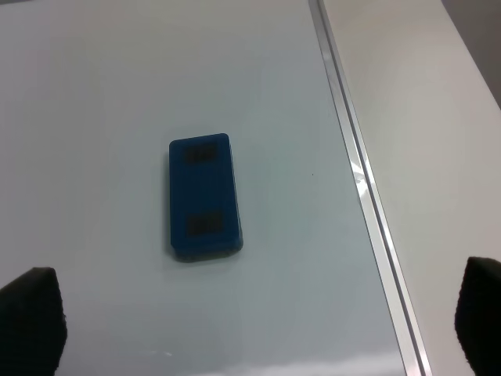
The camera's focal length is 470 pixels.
Before grasping the board eraser located at <206, 231>, should you move the gripper right?
A: No
B: Yes
A

find the forward offset of the board eraser located at <206, 231> from the fingertips along the gripper's axis
A: 23.8 centimetres
B: 11.1 centimetres
A

